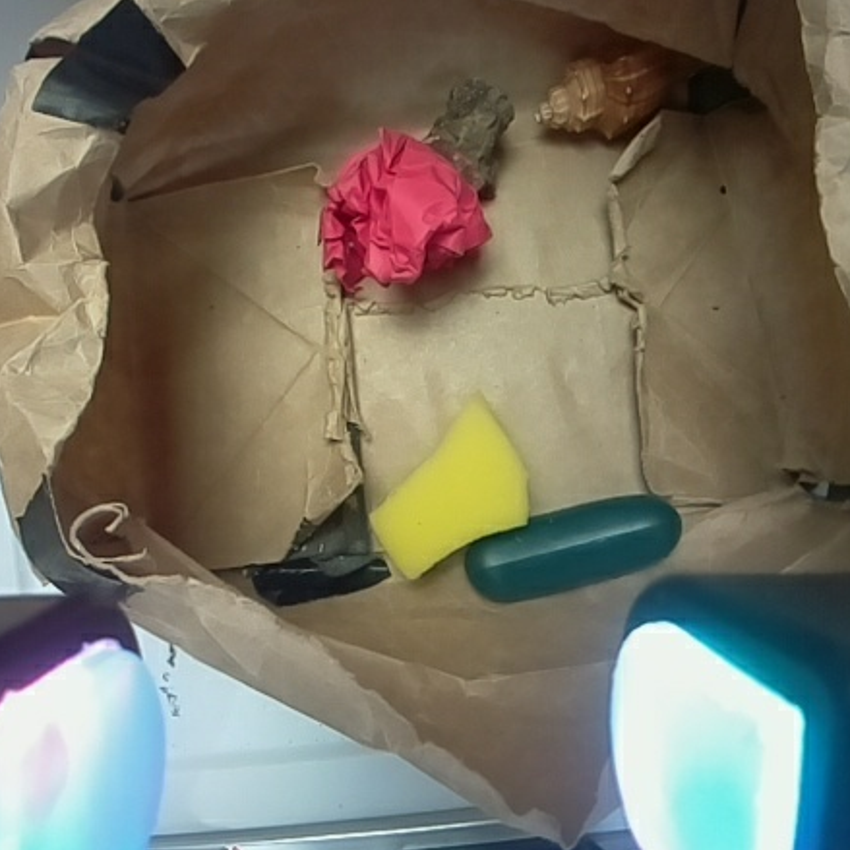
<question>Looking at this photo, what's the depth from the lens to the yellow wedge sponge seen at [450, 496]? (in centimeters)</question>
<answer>21.1 cm</answer>
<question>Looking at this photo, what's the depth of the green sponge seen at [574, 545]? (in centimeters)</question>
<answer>21.3 cm</answer>
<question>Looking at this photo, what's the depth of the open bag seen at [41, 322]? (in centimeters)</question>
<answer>15.9 cm</answer>
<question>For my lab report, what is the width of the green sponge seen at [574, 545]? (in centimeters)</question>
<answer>2.6 cm</answer>
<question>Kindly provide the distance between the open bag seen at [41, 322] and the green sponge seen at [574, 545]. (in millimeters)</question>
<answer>175 mm</answer>
